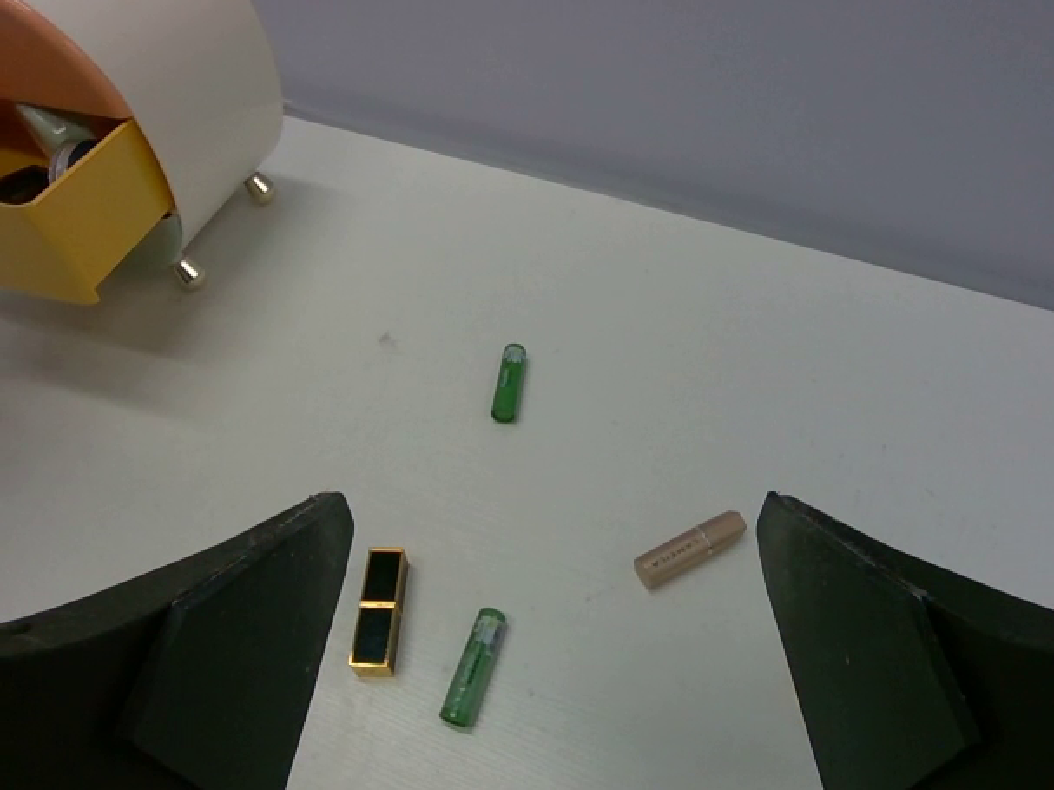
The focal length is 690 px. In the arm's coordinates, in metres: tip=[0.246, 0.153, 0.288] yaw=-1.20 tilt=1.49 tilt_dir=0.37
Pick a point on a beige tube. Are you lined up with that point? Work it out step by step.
Beige tube: at (685, 553)
Spot straight below the gripper: (541, 757)
Error right in the picture: about 0.090 m
Error up in the picture: about 0.119 m
Picture right, in the arm's axes = (cos(yaw), sin(yaw)) = (cos(-1.20), sin(-1.20)) = (0.362, -0.932)
Picture up, in the arm's axes = (-sin(yaw), cos(yaw)) = (0.932, 0.362)
Move = error right * picture right + error up * picture up = 0.090 * (0.362, -0.932) + 0.119 * (0.932, 0.362) = (0.143, -0.041) m
Target = tip + move = (0.246, 0.153) + (0.143, -0.041) = (0.389, 0.112) m
Distance to move = sqrt(0.143^2 + (-0.041)^2) = 0.149 m
Lined up (within 0.02 m)? 0.149 >= 0.02, so no
